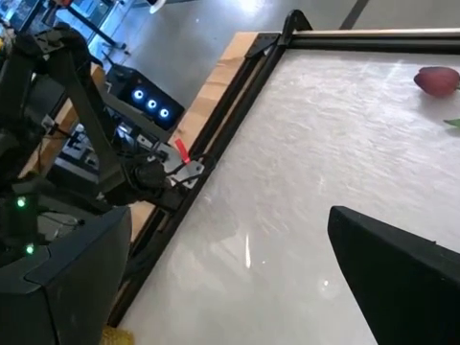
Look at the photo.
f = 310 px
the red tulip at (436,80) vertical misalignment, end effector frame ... up by 2.7 centimetres
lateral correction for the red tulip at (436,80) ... right by 26.0 centimetres
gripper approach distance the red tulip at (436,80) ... 28.5 centimetres
